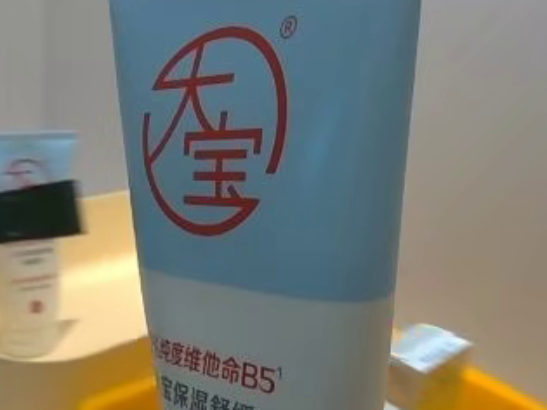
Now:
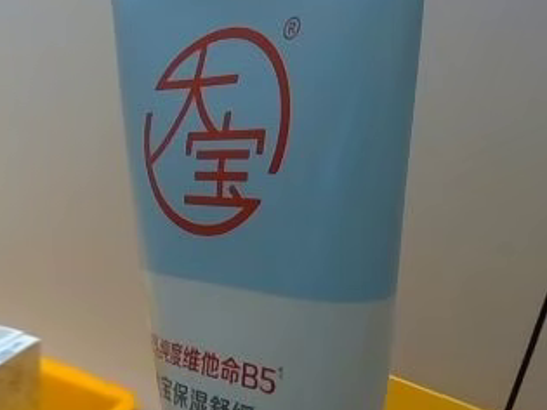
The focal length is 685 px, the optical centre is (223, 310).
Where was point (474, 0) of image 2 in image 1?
out of view
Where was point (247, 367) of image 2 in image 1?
moved
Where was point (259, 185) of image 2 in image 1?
moved
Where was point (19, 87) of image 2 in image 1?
[458, 96]
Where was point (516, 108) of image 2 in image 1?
out of view
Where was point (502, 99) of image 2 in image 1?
out of view
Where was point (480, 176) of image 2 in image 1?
out of view
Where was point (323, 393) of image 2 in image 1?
moved
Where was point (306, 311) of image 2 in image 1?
moved
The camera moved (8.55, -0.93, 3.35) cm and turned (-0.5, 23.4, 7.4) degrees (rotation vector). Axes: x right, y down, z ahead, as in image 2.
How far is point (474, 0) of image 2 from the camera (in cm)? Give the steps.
In image 1: out of view, so can't triangulate
Depth by eye ≈ 36.7 cm
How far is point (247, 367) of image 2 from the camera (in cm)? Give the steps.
In image 1: it moved, so can't triangulate
Depth by eye ≈ 12.3 cm
